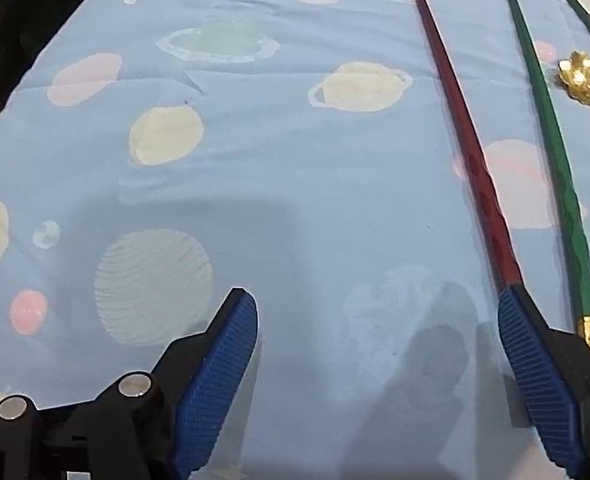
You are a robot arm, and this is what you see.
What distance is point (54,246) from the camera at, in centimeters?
17.2 centimeters.
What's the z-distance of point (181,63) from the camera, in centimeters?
21.7 centimeters.
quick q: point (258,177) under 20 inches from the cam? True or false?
True.
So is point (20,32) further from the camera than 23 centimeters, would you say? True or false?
True.
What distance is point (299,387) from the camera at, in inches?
5.2 inches.
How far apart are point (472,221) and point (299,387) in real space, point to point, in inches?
3.2 inches.
